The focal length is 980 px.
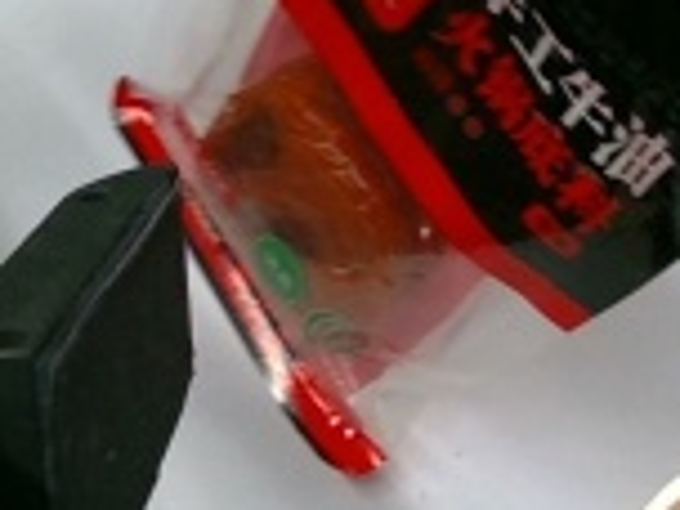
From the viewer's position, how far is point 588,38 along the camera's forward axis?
0.153 metres

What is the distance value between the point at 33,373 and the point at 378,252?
134mm

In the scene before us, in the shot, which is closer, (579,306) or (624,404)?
(579,306)

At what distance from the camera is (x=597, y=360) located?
254 millimetres

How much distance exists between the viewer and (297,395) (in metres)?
0.242

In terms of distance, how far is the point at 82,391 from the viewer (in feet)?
0.244

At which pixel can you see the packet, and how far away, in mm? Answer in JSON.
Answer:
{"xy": [445, 136], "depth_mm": 174}

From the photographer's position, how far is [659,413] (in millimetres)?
241

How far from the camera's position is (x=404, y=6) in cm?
16.8

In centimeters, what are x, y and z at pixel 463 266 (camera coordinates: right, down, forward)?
(2.4, 0.2, 18.8)

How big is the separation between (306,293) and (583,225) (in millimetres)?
70

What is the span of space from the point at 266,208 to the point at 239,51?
0.035m

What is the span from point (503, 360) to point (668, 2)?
0.131 metres

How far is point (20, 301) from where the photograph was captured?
0.075 metres

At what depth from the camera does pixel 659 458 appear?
0.764 ft

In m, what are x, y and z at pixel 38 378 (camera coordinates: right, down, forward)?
(-0.020, 0.008, 0.068)

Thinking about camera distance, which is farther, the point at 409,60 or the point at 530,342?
the point at 530,342

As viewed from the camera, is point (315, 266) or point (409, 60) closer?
point (409, 60)
